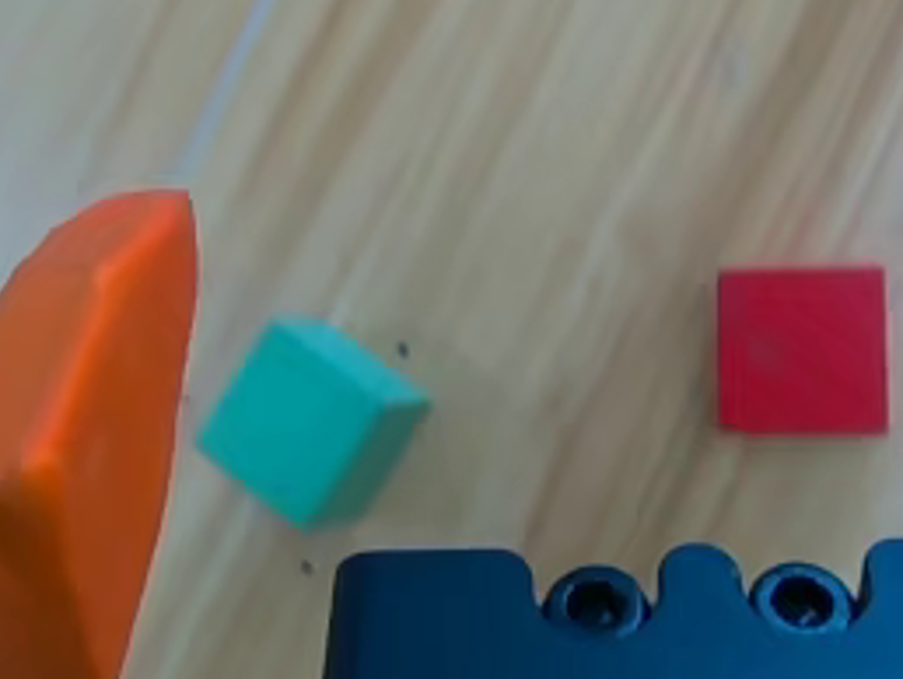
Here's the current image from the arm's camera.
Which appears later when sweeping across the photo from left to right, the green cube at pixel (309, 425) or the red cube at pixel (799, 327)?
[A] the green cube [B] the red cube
[B]
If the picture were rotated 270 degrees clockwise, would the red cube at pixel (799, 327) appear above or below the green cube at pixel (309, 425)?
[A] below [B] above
[B]
